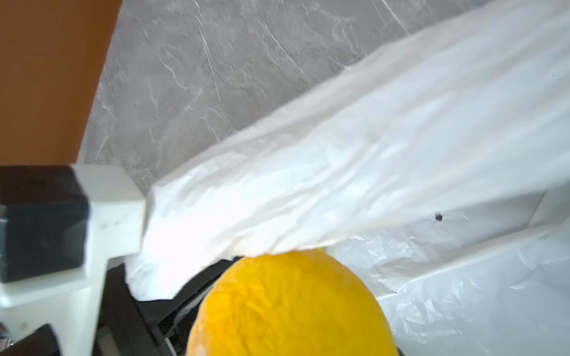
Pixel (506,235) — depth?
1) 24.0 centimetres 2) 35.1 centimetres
1) 24.0 centimetres
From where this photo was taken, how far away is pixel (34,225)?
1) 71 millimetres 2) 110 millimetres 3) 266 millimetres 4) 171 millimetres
2) 110 millimetres
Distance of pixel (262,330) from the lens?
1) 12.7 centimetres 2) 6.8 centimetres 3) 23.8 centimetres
2) 6.8 centimetres
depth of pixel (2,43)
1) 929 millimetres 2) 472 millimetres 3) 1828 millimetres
2) 472 millimetres
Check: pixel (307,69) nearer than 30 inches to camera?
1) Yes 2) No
1) Yes
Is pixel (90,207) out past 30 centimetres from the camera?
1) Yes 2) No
2) No
